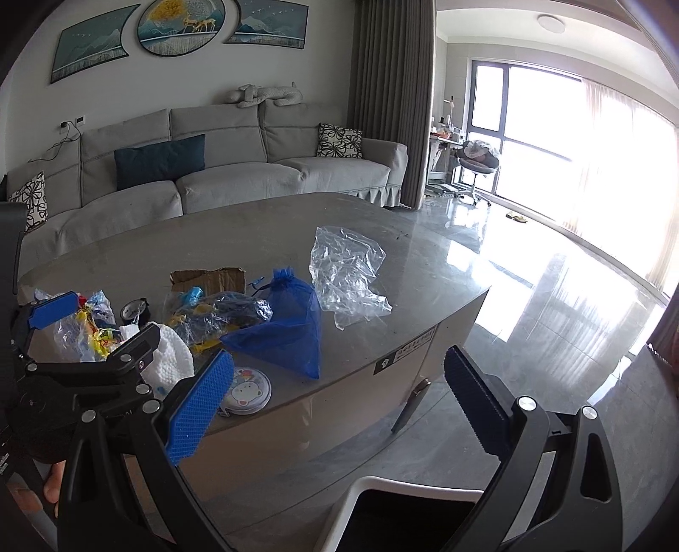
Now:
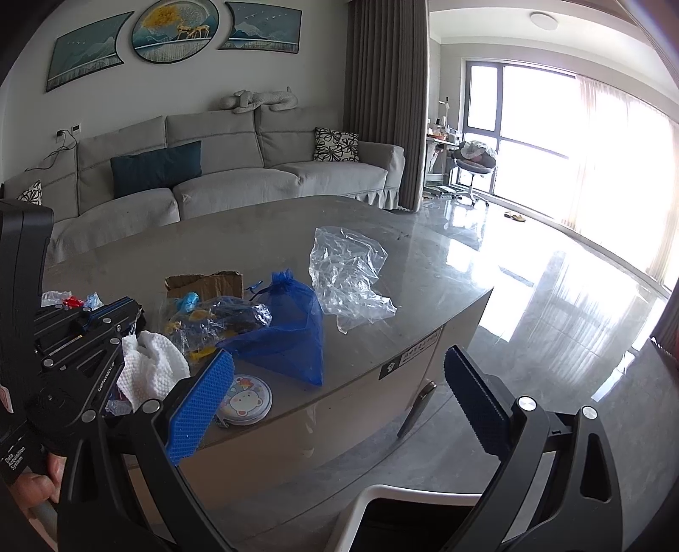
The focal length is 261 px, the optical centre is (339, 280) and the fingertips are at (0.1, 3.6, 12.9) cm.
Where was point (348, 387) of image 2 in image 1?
[343, 381]
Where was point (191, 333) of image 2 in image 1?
[195, 326]
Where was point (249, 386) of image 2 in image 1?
[250, 378]
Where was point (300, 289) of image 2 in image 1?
[300, 286]
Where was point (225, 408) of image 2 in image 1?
[227, 398]
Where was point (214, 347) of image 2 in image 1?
[217, 340]
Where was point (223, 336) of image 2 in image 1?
[226, 329]
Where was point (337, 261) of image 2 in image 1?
[337, 260]
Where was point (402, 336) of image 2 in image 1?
[397, 334]
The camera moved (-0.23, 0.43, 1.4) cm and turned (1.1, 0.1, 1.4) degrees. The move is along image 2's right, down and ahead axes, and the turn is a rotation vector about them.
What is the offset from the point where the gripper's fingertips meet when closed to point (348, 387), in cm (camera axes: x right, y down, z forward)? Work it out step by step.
In image 1: (343, 381)
Lens distortion: small
Corrected for the turn = (343, 381) rotated by (-1.1, -0.1, -1.4) degrees = (345, 387)
Disparity in x = 345 - 348 = -3 px, too small to triangulate
Depth: about 25.6 cm
Right of the camera: about 0.9 cm
Down from the camera: about 11.1 cm
Offset = (right, down, depth) - fingertips = (0.9, 11.1, 25.6) - (0.1, 3.6, 12.9) = (0.8, 7.5, 12.7) cm
Is that point where the fingertips would close? no
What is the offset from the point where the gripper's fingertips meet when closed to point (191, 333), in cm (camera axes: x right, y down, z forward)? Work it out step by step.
In image 1: (195, 326)
Lens distortion: too large to triangulate
Depth: about 24.0 cm
Right of the camera: about -15.6 cm
Down from the camera: about 5.5 cm
Offset = (right, down, depth) - fingertips = (-15.6, 5.5, 24.0) - (0.1, 3.6, 12.9) = (-15.7, 1.9, 11.1) cm
Is that point where the fingertips would close? no
